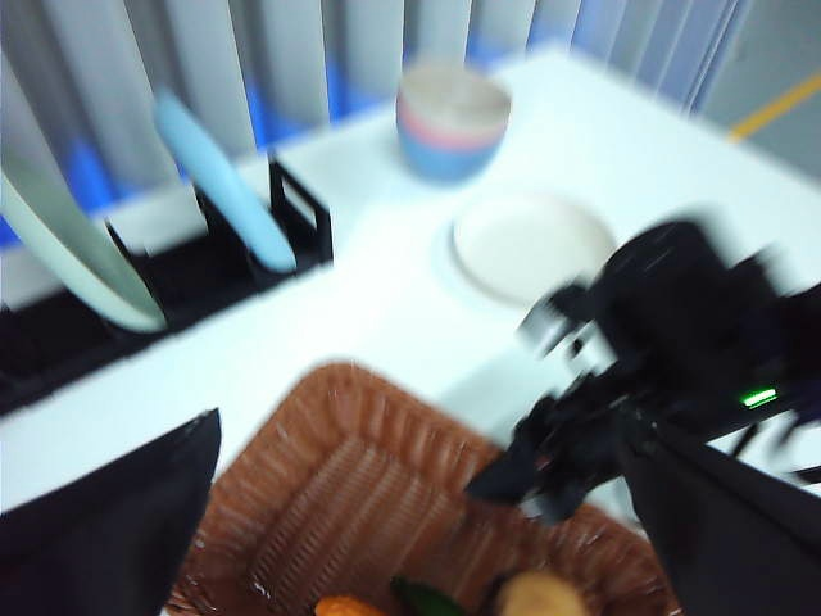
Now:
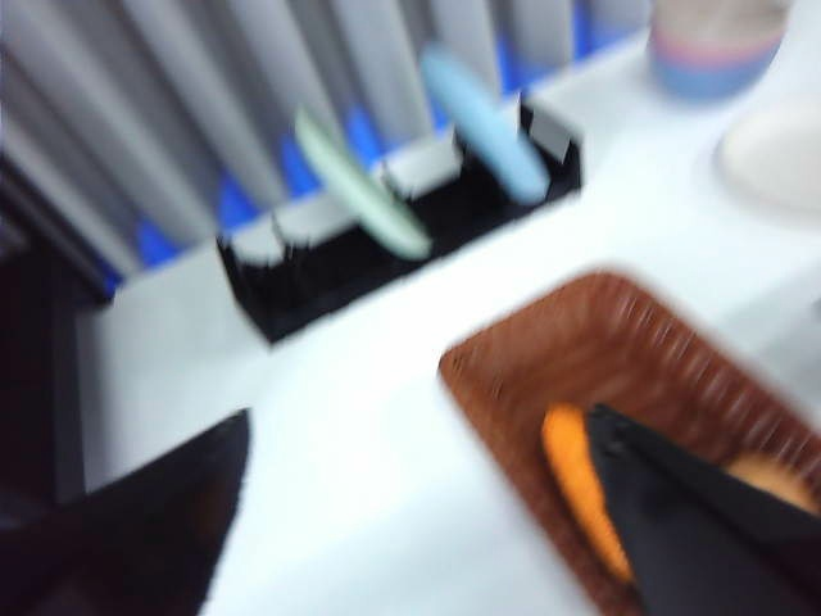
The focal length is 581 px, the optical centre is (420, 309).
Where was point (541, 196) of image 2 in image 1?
[289, 268]
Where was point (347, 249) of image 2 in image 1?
[55, 319]
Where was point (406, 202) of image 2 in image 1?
[138, 262]
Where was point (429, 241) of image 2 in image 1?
[162, 314]
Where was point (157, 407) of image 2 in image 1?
out of view
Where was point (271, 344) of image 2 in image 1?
out of view
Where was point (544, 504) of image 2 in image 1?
out of view
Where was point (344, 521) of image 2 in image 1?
out of view
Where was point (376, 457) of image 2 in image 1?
hidden
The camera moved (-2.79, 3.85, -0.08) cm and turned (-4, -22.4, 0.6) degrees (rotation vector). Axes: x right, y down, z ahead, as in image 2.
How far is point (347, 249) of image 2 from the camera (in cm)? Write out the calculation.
In image 1: (55, 319)
Lens distortion: small
Without the rotation = (55, 319) rotated by (4, 22.4, -0.6) degrees = (320, 282)
Shift in y = 282 - 249 = 33 px
Pixels from centre = 282 - 309 = -27 px
Depth = (focal length × move down - pixels from centre × move ahead) / shift = (581 × 3.85 - (-27) × (-0.08)) / 33 = (2236.85 - 2.16) / 33 = 2234.69 / 33 = 67.7 cm
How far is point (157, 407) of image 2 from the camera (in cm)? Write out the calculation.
In image 1: out of view, so can't triangulate
Depth ≈ 62.3 cm
